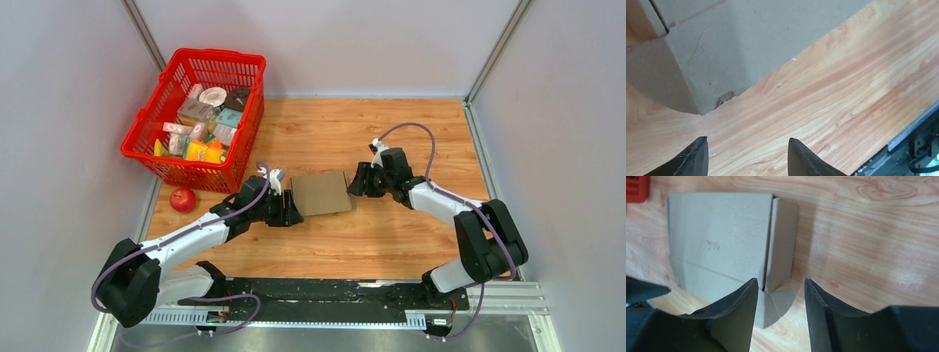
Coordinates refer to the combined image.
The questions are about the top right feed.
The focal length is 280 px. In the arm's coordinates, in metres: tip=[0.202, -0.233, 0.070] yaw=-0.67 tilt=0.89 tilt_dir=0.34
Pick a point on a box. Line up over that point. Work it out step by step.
Box: at (742, 23)
Going straight down, the gripper lands at: (698, 120)
Gap right in the picture ≈ 0.003 m
Gap up in the picture ≈ 0.062 m
Picture right, in the arm's axes = (cos(yaw), sin(yaw)) = (cos(-0.67), sin(-0.67)) = (0.784, -0.621)
Picture up, in the arm's axes = (-sin(yaw), cos(yaw)) = (0.621, 0.784)
Move = gap right × picture right + gap up × picture up = 0.003 × (0.784, -0.621) + 0.062 × (0.621, 0.784) = (0.041, 0.047) m
New position = tip + move = (0.202, -0.233) + (0.041, 0.047) = (0.243, -0.186) m
Length of the move = √(0.041² + 0.047²) = 0.062 m
Lined up before moving (within 0.02 m)? 0.062 ≥ 0.02, so no
